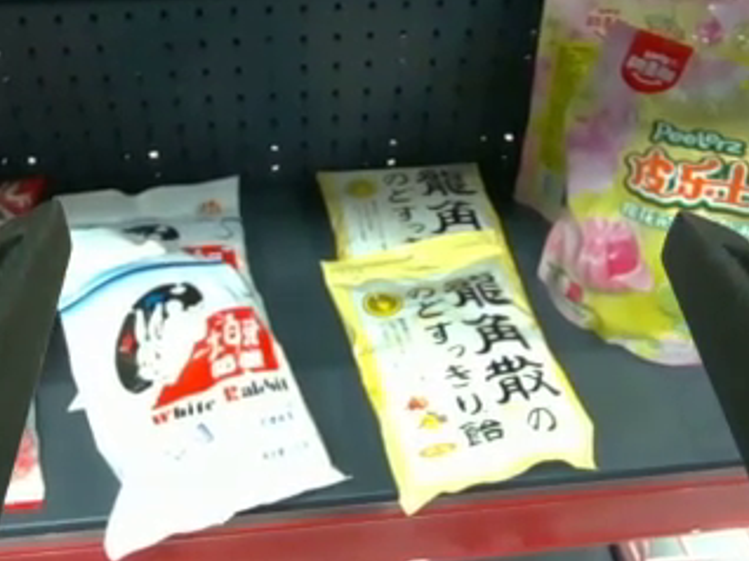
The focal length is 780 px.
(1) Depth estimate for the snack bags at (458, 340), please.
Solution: 42.9 cm
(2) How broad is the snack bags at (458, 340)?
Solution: 10.6 cm
